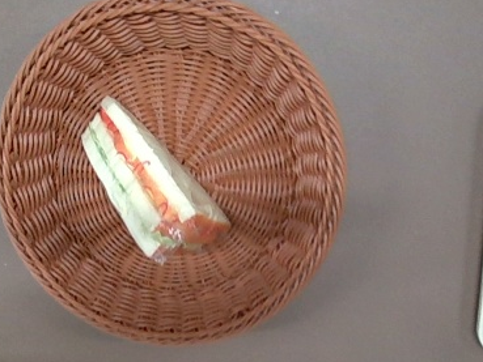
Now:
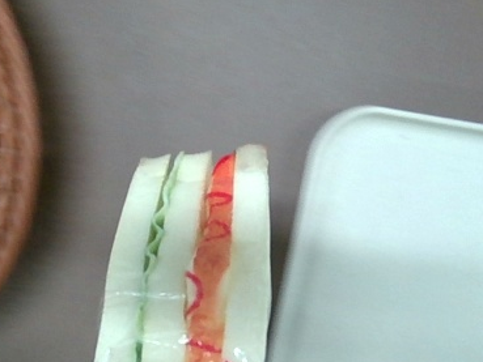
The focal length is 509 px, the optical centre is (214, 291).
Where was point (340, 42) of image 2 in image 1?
out of view
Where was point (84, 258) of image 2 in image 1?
[348, 229]
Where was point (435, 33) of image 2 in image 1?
out of view
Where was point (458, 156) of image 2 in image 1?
out of view
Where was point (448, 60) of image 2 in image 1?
out of view
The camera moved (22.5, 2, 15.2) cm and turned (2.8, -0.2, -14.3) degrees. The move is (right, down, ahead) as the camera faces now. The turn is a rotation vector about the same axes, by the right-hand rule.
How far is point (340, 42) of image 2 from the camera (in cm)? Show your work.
Same point in image 1: out of view, so can't triangulate
Depth by eye ≈ 28.9 cm
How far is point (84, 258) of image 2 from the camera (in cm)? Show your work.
Same point in image 1: (348, 229)
Lens distortion: small
Corrected for the turn = (348, 229) rotated by (-2.8, 0.2, 14.3) degrees = (358, 289)
Disparity in x = 358 - 84 = 274 px
Pixels from centre = 358 - 214 = 144 px
Depth = (focal length · move right - pixels from centre · move ahead) / disparity = (509 · 22.5 - 144 · 15.2) / 274 = (11452.5 - 2188.8) / 274 = 9263.7 / 274 = 33.8 cm
